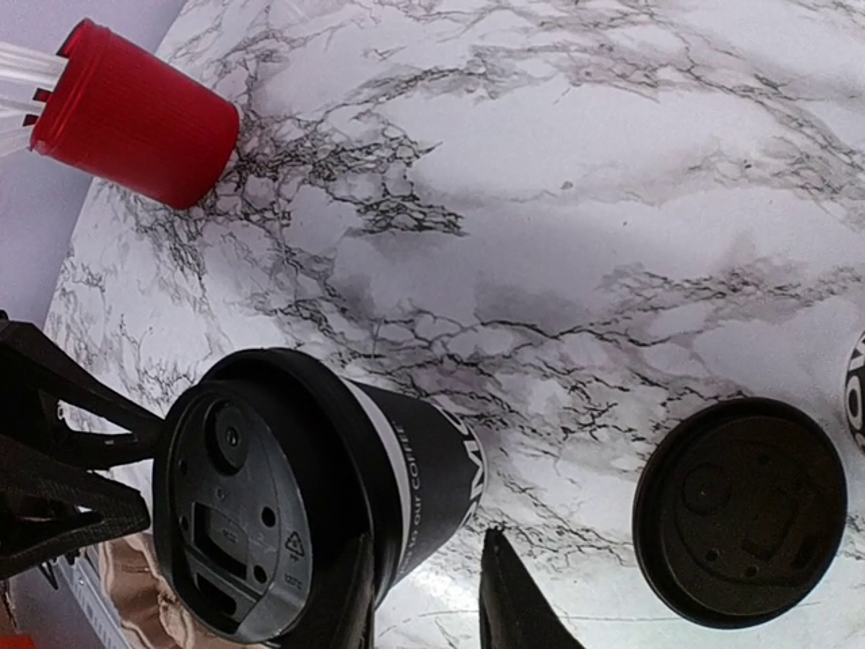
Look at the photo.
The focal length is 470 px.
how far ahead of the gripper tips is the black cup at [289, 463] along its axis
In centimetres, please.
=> 0.9 cm
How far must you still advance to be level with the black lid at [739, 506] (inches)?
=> 0.9 in
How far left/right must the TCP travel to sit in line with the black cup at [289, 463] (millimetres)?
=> left: 29 mm
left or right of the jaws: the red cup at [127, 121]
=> left
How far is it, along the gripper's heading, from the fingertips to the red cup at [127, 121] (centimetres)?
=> 23.3 cm
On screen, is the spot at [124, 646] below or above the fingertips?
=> below
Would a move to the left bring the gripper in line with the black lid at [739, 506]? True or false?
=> false
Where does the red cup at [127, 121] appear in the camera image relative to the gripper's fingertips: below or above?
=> above
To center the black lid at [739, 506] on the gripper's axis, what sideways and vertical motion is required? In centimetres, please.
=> right: 10.9 cm; down: 2.6 cm
